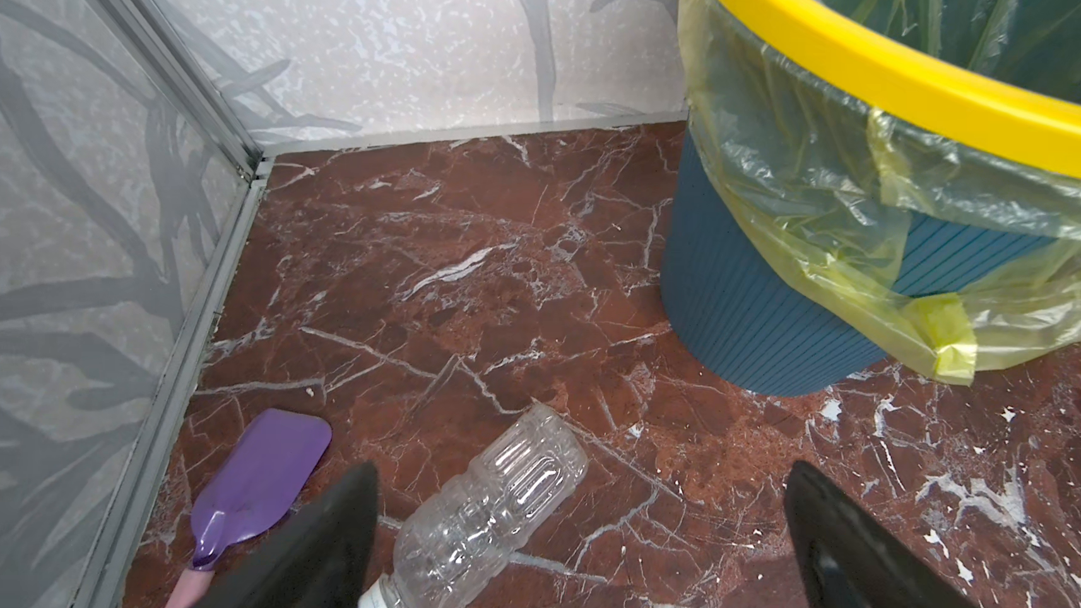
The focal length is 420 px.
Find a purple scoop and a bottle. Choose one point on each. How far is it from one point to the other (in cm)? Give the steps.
Purple scoop: at (249, 495), depth ≈ 29.8 cm
Bottle: at (476, 521), depth ≈ 26.4 cm
Difference across the image ≈ 16.9 cm
Depth difference = 29.8 - 26.4 = 3.4 cm
Total distance = √(difference across the image² + depth difference²) = √(16.9² + 3.4²) = 17.2 cm
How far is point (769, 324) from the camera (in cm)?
27.9
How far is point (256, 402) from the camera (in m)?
0.355
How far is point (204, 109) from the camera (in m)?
0.467
